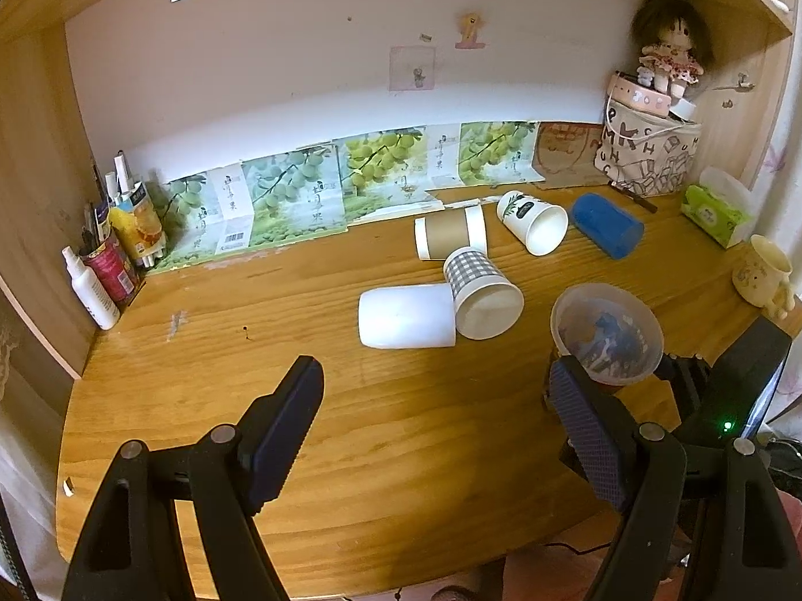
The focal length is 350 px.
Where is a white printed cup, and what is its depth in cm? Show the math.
Pixel: (488, 301)
Endpoints: (475, 249), (495, 336)
Size in the image = √((495 - 475)² + (336 - 249)²) = 89 px
True size ≈ 9.4 cm
Distance from the camera = focal length · true size / size in the image = 350 · 9.4 / 89 = 37.0 cm
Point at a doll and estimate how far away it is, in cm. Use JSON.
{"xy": [670, 34], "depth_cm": 44.1}
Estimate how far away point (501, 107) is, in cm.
55.6
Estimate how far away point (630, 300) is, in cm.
24.4
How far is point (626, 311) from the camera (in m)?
0.243
